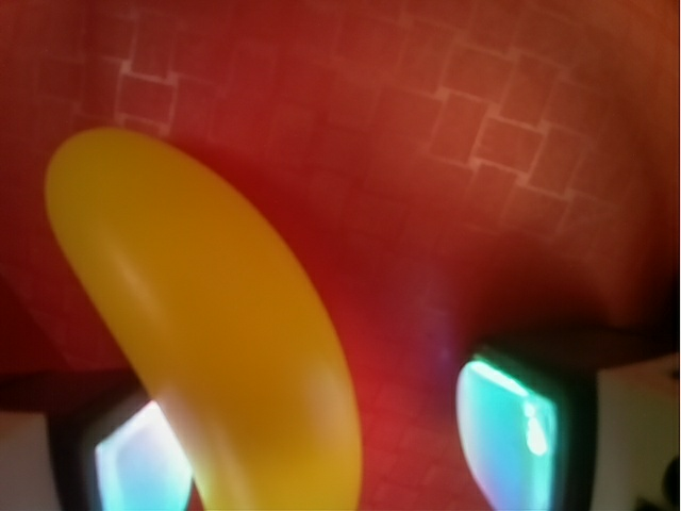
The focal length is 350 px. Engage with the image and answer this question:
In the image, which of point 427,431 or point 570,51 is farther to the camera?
point 427,431

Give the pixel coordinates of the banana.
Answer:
[203,309]

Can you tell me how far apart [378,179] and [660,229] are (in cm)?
6.0

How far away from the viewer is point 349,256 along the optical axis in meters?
0.07

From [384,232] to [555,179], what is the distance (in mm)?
35

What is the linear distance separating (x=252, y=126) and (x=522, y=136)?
5.2 cm

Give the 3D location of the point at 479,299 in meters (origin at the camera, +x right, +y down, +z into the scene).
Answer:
(0.033, 0.008, 0.073)

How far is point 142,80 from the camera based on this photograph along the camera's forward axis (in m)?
0.07

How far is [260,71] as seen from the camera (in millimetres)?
65

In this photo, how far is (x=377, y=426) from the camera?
8.4 centimetres

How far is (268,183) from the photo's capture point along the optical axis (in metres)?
0.07

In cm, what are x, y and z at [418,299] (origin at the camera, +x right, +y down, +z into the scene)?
(2.0, 0.8, 7.4)

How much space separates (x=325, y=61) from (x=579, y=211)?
0.06 metres

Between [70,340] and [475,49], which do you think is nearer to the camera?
[475,49]

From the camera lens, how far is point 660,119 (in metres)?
0.06

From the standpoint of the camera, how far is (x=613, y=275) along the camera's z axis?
69 millimetres

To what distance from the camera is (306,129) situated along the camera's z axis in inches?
2.64
